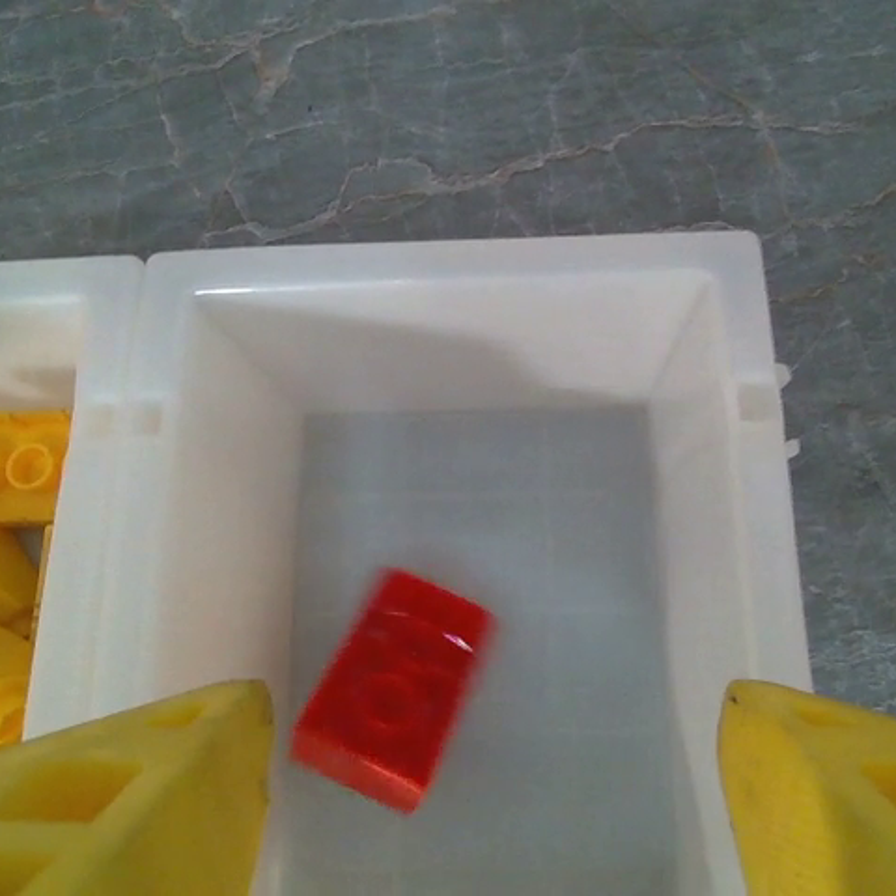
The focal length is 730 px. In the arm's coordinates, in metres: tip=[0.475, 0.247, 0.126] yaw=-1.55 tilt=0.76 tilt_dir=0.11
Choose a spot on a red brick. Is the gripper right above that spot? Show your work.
Red brick: at (396, 689)
Where the gripper would land: (530, 690)
Offset right in the image ~ -0.027 m
Offset up in the image ~ 0.002 m
Image right, in the arm's axes = (cos(yaw), sin(yaw)) = (cos(-1.55), sin(-1.55)) = (0.021, -1.000)
Image up, in the arm's axes = (-sin(yaw), cos(yaw)) = (1.000, 0.021)
Move = offset right * image right + offset up * image up = -0.027 * (0.021, -1.000) + 0.002 * (1.000, 0.021) = (0.001, 0.027) m
Goal = tip + move = (0.475, 0.247) + (0.001, 0.027) = (0.476, 0.274) m
Distance to move = sqrt(0.001**2 + 0.027**2) = 0.027 m
Lined up (within 0.02 m)? 0.027 >= 0.02, so no
